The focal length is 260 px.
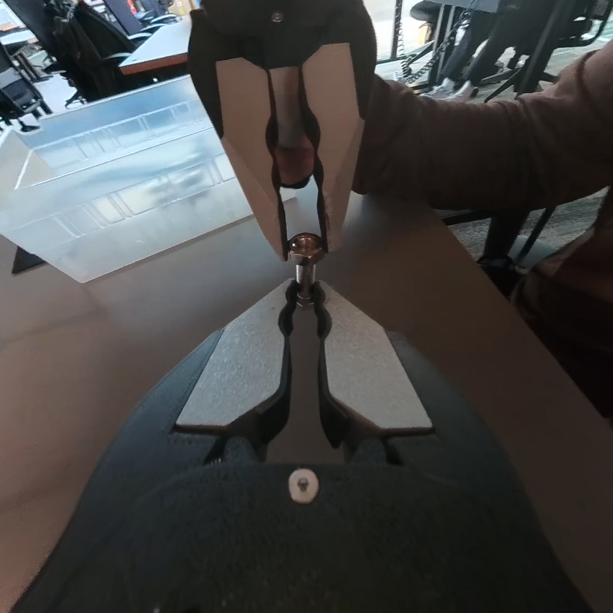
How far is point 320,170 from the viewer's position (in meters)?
0.120

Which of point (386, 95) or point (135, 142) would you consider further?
point (135, 142)

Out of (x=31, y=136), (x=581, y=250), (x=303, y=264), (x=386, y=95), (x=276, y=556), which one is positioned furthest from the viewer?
(x=31, y=136)

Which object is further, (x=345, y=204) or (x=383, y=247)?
(x=383, y=247)

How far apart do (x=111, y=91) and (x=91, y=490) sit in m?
2.113

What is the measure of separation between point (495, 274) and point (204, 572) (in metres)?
0.454

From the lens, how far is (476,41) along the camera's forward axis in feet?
5.410

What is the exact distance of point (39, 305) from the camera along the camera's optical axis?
271 mm

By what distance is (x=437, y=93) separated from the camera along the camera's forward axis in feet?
7.085

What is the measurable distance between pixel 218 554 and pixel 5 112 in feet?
13.504

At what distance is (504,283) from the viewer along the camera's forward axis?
0.367 m

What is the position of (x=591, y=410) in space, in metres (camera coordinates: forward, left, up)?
(0.154, -0.171, -0.062)

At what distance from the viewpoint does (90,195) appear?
0.730ft

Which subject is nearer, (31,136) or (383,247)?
(383,247)

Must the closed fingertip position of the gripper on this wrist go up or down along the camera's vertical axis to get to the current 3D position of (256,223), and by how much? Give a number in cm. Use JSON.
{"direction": "up", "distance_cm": 8.4}

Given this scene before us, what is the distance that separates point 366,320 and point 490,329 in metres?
0.146

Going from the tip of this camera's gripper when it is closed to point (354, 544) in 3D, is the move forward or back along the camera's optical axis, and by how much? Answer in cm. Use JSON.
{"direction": "back", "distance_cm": 10.9}

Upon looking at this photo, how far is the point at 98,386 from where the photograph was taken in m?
0.206

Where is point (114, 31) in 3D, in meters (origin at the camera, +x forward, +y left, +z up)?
(1.360, 1.017, 1.453)

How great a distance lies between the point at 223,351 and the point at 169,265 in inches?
9.42

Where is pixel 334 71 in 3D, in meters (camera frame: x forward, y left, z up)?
(0.123, -0.013, 0.112)

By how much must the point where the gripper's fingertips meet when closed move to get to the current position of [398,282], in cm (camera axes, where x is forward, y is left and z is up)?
(7.7, -8.3, 0.7)

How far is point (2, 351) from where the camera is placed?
9.43 inches

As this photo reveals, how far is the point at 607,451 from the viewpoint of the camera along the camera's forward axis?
0.142 metres

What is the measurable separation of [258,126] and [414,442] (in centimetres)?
14.0

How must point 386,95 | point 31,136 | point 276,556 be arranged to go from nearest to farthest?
1. point 276,556
2. point 386,95
3. point 31,136

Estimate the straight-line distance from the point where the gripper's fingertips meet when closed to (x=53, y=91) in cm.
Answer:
573.2
